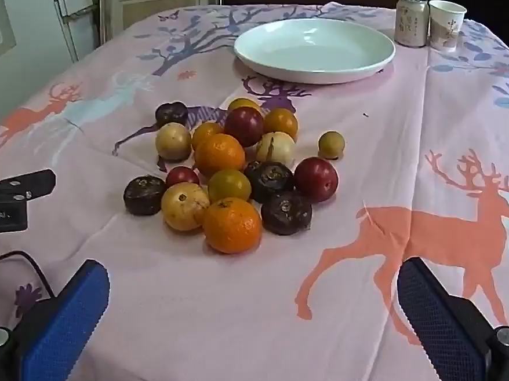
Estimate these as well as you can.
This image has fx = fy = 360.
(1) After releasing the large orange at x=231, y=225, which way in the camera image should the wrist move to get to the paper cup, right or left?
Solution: right
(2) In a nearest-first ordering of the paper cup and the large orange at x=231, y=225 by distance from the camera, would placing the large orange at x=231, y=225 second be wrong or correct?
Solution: wrong
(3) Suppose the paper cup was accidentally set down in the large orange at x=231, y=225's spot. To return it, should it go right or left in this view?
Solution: right
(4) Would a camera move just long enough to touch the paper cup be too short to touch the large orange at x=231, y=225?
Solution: no
